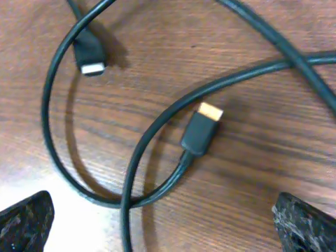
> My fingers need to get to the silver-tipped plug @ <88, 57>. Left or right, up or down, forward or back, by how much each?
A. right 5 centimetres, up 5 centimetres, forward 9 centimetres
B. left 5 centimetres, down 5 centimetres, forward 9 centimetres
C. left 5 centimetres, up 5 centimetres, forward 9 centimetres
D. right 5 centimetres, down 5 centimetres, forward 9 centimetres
C. left 5 centimetres, up 5 centimetres, forward 9 centimetres
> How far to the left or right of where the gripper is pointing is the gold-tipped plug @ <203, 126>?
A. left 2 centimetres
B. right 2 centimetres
B. right 2 centimetres
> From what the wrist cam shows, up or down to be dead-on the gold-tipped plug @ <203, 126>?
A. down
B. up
B. up
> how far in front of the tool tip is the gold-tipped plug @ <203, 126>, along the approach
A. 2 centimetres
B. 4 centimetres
B. 4 centimetres
